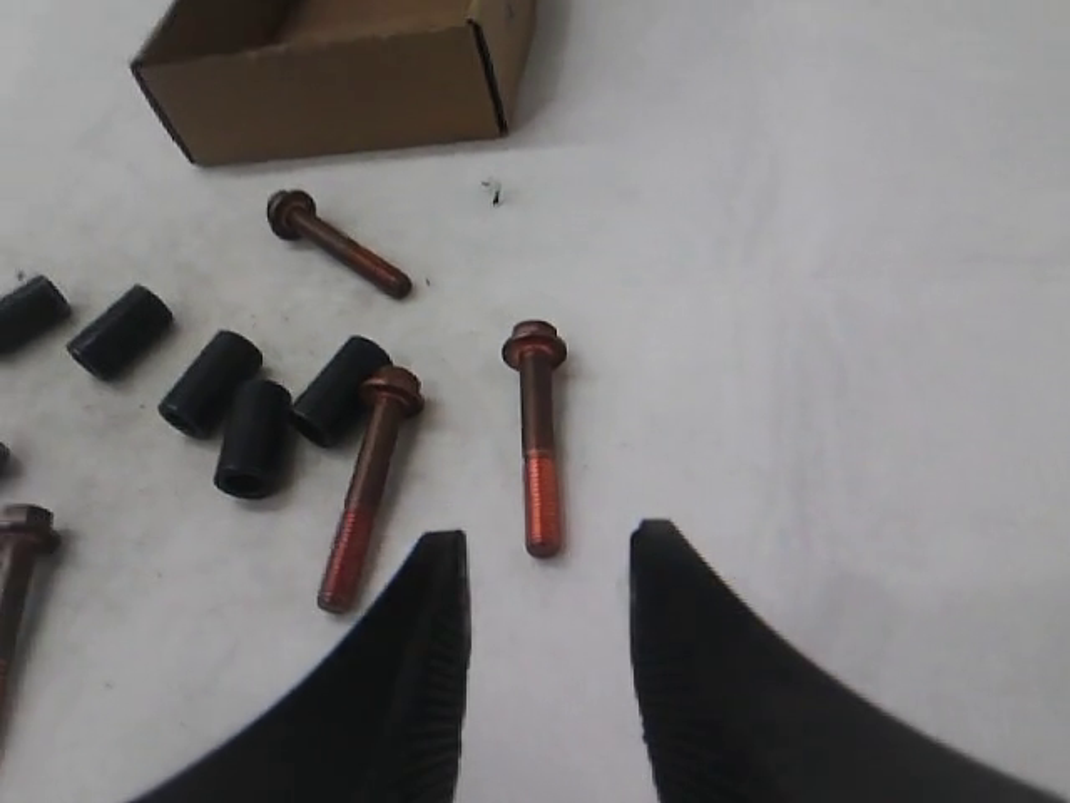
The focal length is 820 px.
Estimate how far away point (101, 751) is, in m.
0.22
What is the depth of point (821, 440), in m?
0.23
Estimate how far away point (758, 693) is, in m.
0.08
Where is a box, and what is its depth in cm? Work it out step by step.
Position in the image: (336, 86)
Opposite edges: (139, 83), (519, 83)
Size in the image = 519 - 139 = 380 px
True size ≈ 16.2 cm
Depth = focal length × true size / size in the image = 820 × 16.2 / 380 = 35.0 cm
